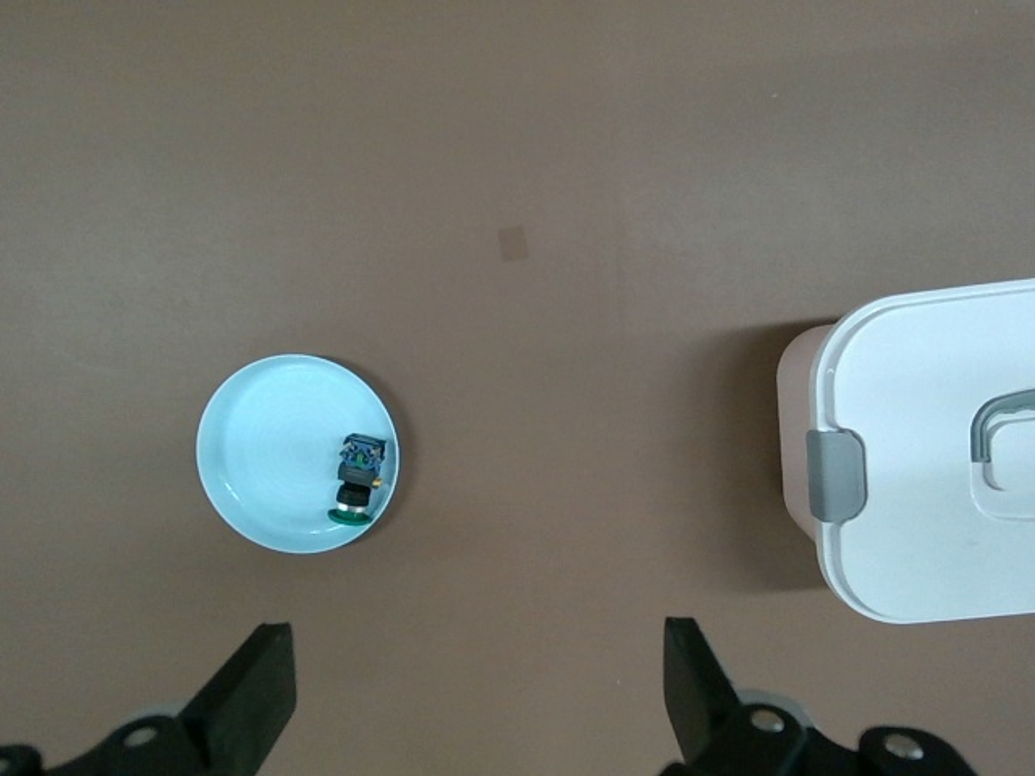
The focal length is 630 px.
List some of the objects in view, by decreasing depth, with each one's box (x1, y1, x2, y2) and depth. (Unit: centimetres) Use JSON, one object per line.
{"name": "light blue plate", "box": [196, 354, 399, 553], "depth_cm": 58.4}
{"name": "small toy figure", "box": [328, 433, 387, 525], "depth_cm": 56.0}
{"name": "white storage box", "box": [778, 280, 1035, 622], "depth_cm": 42.7}

